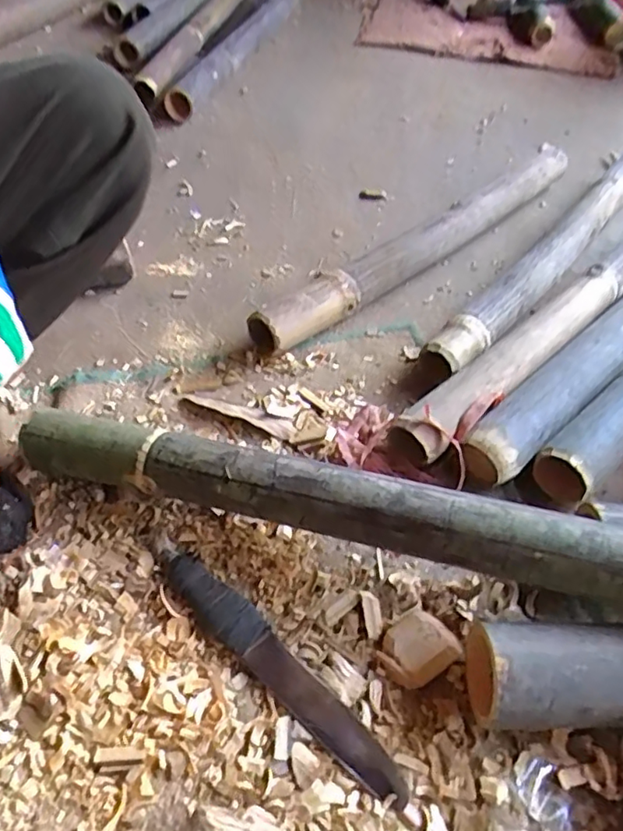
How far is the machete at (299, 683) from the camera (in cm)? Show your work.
Opposite edges: (170, 559), (408, 795)
Real size: about 26.8 cm
Size in the image = sqrt((408 - 170)^2 + (795 - 559)^2) = 335 px
Focal length: about 590 px
Distance from the camera = focal length * real size / size in the image = 590 * 26.8 / 335 = 47.2 cm
